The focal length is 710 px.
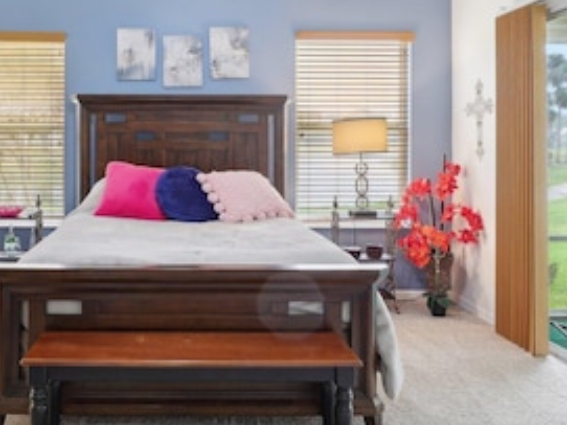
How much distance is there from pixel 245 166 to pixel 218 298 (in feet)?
7.61

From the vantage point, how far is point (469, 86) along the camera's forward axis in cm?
541

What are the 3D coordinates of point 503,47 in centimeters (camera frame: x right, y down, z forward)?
(137, -106, 466)

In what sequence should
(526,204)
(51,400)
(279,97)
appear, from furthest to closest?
(279,97)
(526,204)
(51,400)

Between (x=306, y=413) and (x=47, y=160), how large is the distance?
3288mm

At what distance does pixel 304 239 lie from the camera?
3.66 meters

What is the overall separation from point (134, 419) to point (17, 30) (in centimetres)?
342

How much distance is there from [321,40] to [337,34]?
14cm

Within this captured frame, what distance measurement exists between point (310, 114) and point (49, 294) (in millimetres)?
3181

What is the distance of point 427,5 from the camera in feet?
18.6

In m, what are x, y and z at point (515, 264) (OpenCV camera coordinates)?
(1.38, 0.30, 4.59)

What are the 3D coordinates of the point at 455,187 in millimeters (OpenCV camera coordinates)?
(1225, -200, 5398)

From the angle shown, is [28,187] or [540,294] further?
[28,187]

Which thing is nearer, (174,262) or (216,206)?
(174,262)

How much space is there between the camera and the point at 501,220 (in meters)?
4.76

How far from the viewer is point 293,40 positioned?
5.54 metres

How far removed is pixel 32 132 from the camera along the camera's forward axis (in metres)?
5.34

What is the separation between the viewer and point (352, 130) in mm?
5282

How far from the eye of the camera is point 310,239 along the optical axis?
3.67 meters

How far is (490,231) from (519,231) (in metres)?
0.55

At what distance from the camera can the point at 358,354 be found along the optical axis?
310cm

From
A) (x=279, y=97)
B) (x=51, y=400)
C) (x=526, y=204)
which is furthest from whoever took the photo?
(x=279, y=97)
